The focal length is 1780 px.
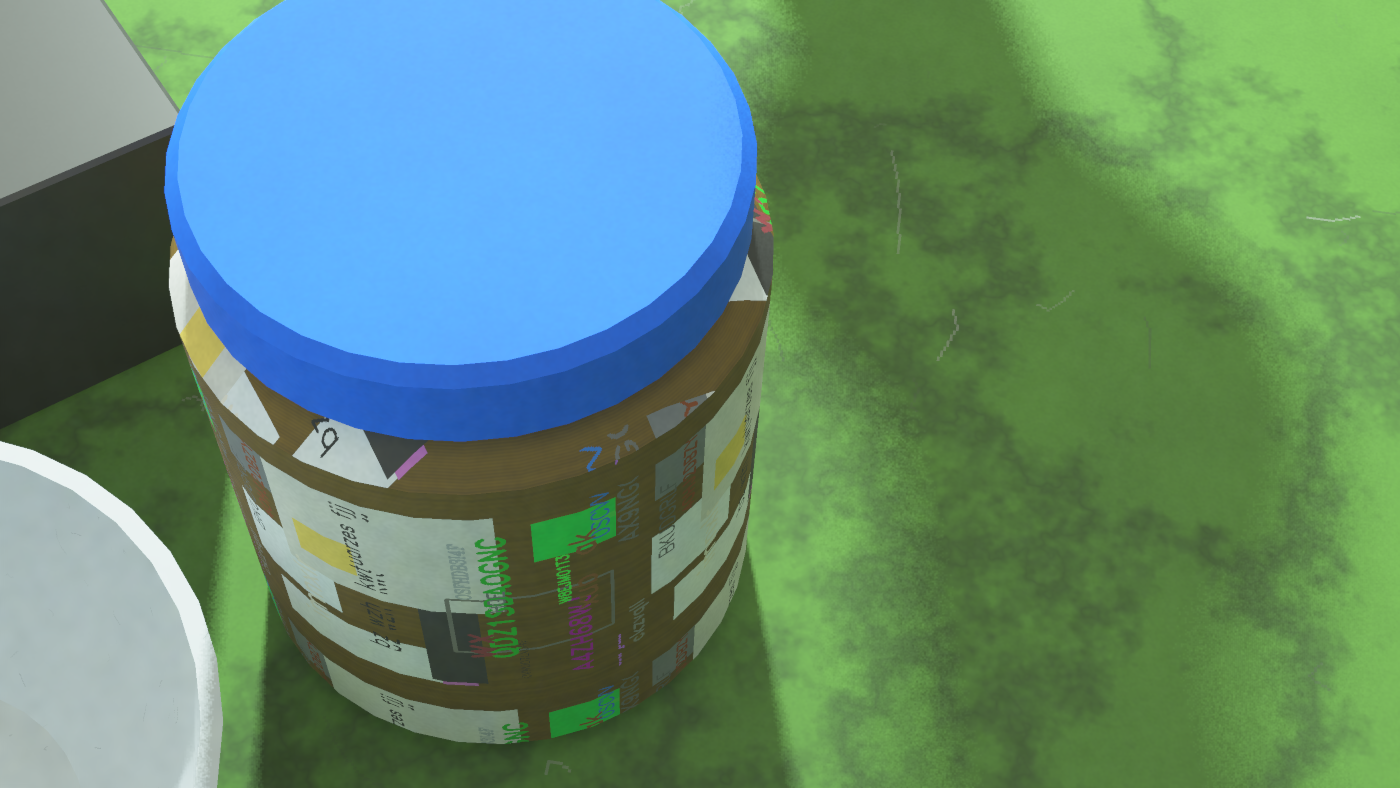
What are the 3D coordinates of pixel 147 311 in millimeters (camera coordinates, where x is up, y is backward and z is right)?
(15, -317, -99)

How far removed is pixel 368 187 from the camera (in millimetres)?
221

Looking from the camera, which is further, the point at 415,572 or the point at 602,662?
the point at 602,662

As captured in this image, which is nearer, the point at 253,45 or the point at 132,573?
the point at 253,45

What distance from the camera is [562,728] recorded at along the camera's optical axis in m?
0.279

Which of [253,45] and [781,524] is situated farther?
[781,524]

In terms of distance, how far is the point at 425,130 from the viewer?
227mm

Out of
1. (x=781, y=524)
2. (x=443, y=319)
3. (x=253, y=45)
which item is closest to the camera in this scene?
(x=443, y=319)

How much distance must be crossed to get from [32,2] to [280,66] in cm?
9.8

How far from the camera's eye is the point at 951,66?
14.86 inches

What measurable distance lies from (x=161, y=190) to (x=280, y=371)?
0.099 meters

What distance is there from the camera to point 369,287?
0.695 ft

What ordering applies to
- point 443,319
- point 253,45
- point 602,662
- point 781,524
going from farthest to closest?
point 781,524
point 602,662
point 253,45
point 443,319

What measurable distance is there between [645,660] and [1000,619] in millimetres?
66

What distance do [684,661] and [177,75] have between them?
0.569 feet

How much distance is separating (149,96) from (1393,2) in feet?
0.872

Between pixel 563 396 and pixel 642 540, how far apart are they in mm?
38

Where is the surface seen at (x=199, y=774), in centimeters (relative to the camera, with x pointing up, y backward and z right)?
(-5.2, -24.1, -6.8)

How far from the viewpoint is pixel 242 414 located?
0.224m

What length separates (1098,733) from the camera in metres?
0.290

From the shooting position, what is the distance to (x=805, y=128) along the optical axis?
36.6 cm

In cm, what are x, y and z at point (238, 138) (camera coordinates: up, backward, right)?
(3.2, -22.5, -5.8)

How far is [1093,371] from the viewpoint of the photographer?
0.332 meters
